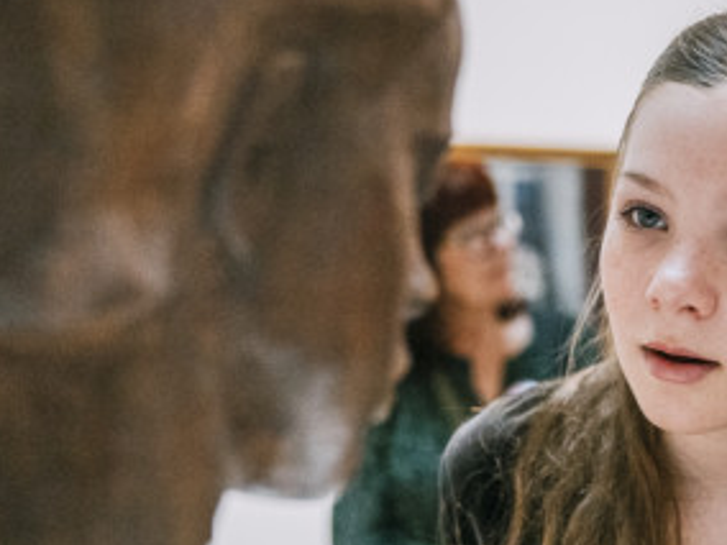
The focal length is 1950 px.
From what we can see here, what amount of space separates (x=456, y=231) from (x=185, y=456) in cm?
204

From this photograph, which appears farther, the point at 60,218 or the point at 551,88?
the point at 551,88

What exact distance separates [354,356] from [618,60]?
8.86 feet

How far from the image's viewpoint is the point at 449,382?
286 centimetres

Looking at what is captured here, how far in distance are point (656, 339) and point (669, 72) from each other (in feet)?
0.79

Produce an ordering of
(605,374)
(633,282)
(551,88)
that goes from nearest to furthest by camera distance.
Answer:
(633,282) < (605,374) < (551,88)

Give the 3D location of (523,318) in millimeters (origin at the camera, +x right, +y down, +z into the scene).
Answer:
(256, 73, 3118)

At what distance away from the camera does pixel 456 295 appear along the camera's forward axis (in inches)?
117

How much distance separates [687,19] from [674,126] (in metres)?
2.10

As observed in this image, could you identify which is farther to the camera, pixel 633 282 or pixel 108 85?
pixel 633 282

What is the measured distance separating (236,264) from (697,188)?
66 centimetres

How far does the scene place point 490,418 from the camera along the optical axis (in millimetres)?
1998

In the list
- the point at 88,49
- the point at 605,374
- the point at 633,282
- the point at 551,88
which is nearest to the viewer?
the point at 88,49

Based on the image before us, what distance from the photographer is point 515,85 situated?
140 inches

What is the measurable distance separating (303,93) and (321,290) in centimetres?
10

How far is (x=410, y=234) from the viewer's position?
3.36ft

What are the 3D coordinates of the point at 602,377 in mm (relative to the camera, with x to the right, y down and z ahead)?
(232, 102, 1881)

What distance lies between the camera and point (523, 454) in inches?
75.6

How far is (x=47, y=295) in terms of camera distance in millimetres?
952

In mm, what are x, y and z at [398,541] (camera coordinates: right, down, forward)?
(46, 366, 2651)

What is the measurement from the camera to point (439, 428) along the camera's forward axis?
2.70 m

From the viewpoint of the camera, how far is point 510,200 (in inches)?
135

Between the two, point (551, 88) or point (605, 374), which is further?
point (551, 88)
